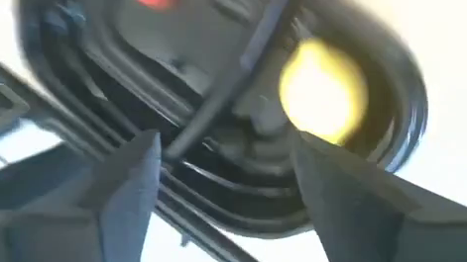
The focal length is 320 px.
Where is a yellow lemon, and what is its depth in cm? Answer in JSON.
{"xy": [322, 80], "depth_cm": 15.6}
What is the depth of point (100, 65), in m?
0.244
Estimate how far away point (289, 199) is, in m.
0.201
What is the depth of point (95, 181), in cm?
6.7
